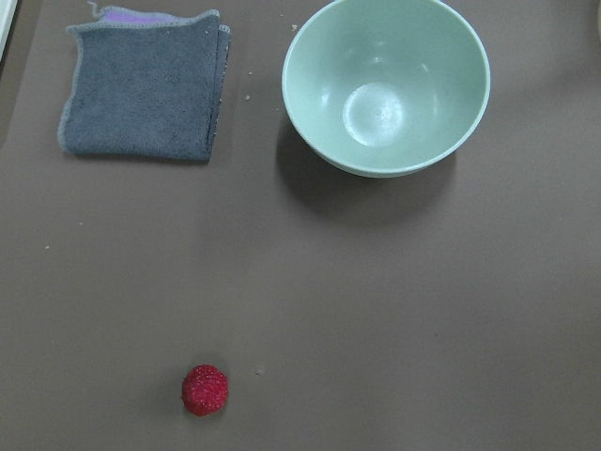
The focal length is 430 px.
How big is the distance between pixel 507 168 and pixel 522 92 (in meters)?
0.06

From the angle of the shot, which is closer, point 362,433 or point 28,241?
point 362,433

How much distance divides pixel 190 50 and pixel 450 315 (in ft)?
0.94

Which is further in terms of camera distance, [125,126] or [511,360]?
[125,126]

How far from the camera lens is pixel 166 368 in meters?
0.31

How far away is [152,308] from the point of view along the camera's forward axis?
0.32m

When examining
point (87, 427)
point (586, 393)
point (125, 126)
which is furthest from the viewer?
point (125, 126)

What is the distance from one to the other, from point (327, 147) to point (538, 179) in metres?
0.16

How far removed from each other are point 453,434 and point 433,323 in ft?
0.23

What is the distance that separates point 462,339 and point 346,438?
102 mm

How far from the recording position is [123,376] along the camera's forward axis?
0.31 m

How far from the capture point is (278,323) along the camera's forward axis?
31.0 cm

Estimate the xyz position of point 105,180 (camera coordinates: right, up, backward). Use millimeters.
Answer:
(-157, 35, -347)

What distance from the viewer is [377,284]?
310mm

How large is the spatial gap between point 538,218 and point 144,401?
309mm

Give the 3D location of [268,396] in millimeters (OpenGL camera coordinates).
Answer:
(-23, -119, -300)

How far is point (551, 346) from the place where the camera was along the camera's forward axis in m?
0.29

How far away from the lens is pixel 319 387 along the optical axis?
0.30 metres

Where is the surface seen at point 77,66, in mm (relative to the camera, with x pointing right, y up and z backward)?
(-188, 132, -363)

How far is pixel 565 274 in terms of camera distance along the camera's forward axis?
300 mm

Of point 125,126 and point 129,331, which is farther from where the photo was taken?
point 125,126

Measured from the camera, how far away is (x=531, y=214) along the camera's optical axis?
311 mm

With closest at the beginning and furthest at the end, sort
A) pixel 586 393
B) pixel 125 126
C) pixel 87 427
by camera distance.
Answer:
1. pixel 586 393
2. pixel 87 427
3. pixel 125 126
